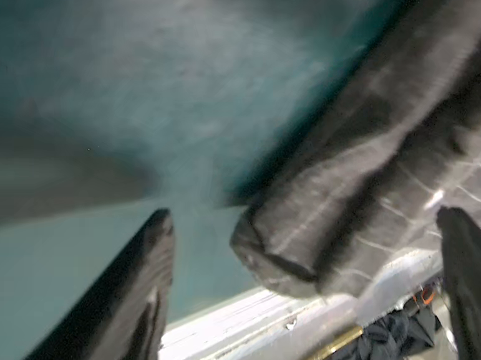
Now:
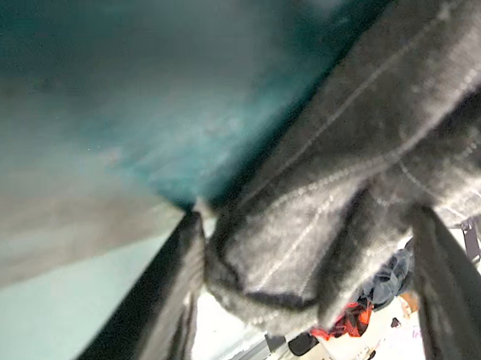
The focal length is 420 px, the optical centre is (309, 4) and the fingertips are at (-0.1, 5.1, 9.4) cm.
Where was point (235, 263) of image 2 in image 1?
[261, 228]
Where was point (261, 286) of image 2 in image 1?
[280, 250]
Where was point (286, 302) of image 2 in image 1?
[296, 271]
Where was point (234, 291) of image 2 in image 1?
[258, 252]
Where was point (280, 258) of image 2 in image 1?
[297, 226]
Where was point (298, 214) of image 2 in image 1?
[316, 188]
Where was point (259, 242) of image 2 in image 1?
[284, 209]
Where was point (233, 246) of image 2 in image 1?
[262, 213]
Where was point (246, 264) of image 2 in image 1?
[271, 228]
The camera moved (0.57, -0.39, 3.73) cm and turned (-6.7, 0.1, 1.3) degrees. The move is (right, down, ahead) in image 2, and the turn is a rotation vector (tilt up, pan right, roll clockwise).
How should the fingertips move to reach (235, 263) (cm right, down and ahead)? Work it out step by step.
In image 1: (261, 228)
Lens distortion: small
With the camera's turn undone = (261, 228) rotated by (6.7, -0.1, -1.3) degrees = (267, 169)
Disparity in y = 169 - 263 = -94 px
Pixels from centre = 169 - 4 = 165 px
Depth = (focal length * move down - pixels from centre * move ahead) / disparity = (420 * (-0.39) - 165 * 3.73) / (-94) = (-163.8 - 615.45) / (-94) = -779.25 / (-94) = 8.3 cm
Right of the camera: about -1.5 cm
Down from the camera: about 4.8 cm
Offset = (right, down, depth) - fingertips = (-1.5, 4.8, 8.3) - (-0.1, 5.1, 9.4) = (-1.4, -0.3, -1.1) cm
Between the fingers? yes
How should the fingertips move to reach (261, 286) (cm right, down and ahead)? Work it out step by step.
In image 1: (280, 250)
Lens distortion: small
With the camera's turn undone = (280, 250) rotated by (6.7, -0.1, -1.3) degrees = (286, 189)
Disparity in y = 189 - 286 = -97 px
Pixels from centre = 189 - 4 = 185 px
Depth = (focal length * move down - pixels from centre * move ahead) / disparity = (420 * (-0.39) - 185 * 3.73) / (-97) = (-163.8 - 690.05) / (-97) = -853.85 / (-97) = 8.8 cm
Right of the camera: about -1.0 cm
Down from the camera: about 5.5 cm
Offset = (right, down, depth) - fingertips = (-1.0, 5.5, 8.8) - (-0.1, 5.1, 9.4) = (-0.9, 0.4, -0.6) cm
Between the fingers? yes
